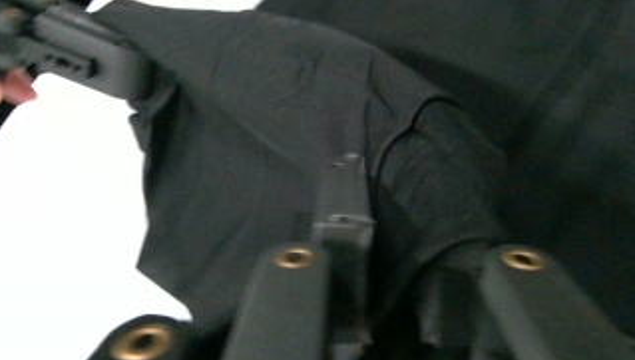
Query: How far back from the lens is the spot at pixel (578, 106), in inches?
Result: Approximately 4.6 in
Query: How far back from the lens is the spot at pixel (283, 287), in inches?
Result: Approximately 2.4 in
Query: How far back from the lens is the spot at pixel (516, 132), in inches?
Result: Approximately 4.5 in
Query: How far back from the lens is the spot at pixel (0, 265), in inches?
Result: Approximately 11.7 in
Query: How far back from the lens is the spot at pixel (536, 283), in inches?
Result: Approximately 2.4 in
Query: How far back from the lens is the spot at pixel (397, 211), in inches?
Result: Approximately 3.7 in
